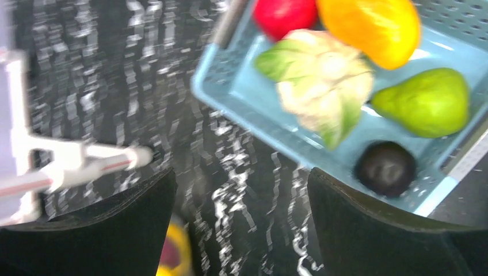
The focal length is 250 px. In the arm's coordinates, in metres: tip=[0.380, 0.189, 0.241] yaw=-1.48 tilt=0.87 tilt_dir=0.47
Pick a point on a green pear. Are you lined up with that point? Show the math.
Green pear: at (423, 103)
Spot straight below the gripper: (294, 146)
Error right in the image ≈ 0.125 m
Error up in the image ≈ 0.048 m
Image right, in the arm's axes = (cos(yaw), sin(yaw)) = (cos(-1.48), sin(-1.48)) = (0.091, -0.996)
Image up, in the arm's axes = (-sin(yaw), cos(yaw)) = (0.996, 0.091)
Move = error right × image right + error up × image up = 0.125 × (0.091, -0.996) + 0.048 × (0.996, 0.091) = (0.059, -0.120) m
New position = tip + move = (0.380, 0.189) + (0.059, -0.120) = (0.439, 0.069) m
Distance to move = √(0.059² + (-0.120)²) = 0.134 m
Lined up (within 0.02 m)? 0.134 ≥ 0.02, so no
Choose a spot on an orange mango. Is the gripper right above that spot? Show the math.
Orange mango: at (371, 26)
Spot straight below the gripper: (294, 146)
Error right in the image ≈ 0.076 m
Error up in the image ≈ 0.121 m
Image right, in the arm's axes = (cos(yaw), sin(yaw)) = (cos(-1.48), sin(-1.48)) = (0.091, -0.996)
Image up, in the arm's axes = (-sin(yaw), cos(yaw)) = (0.996, 0.091)
Move = error right × image right + error up × image up = 0.076 × (0.091, -0.996) + 0.121 × (0.996, 0.091) = (0.127, -0.065) m
New position = tip + move = (0.380, 0.189) + (0.127, -0.065) = (0.507, 0.124) m
Distance to move = √(0.127² + (-0.065)²) = 0.143 m
Lined up (within 0.02 m)? 0.143 ≥ 0.02, so no
